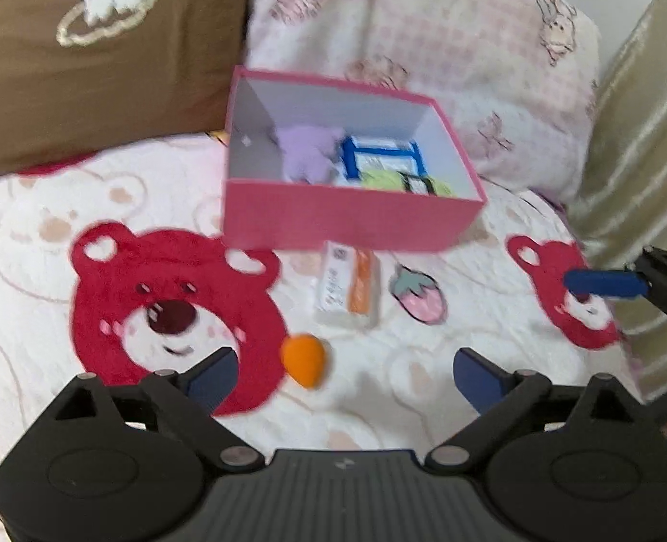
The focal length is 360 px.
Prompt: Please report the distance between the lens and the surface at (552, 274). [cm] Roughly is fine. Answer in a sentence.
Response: The distance from the camera to the surface at (552, 274) is 48 cm.

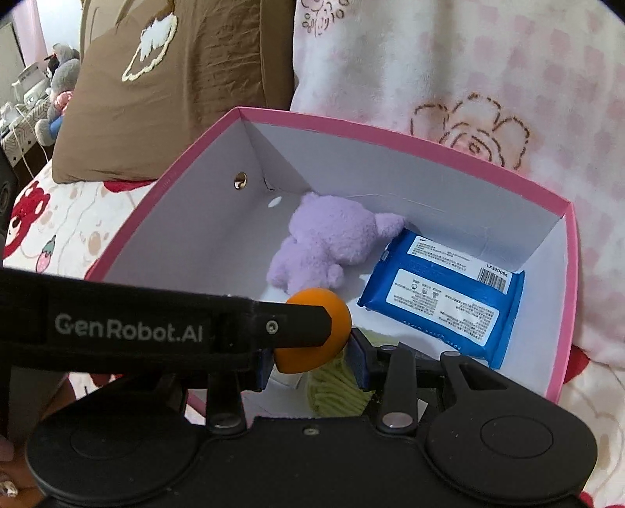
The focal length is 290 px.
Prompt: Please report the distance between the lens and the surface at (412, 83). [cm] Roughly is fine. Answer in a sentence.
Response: The distance from the camera to the surface at (412, 83) is 17 cm.

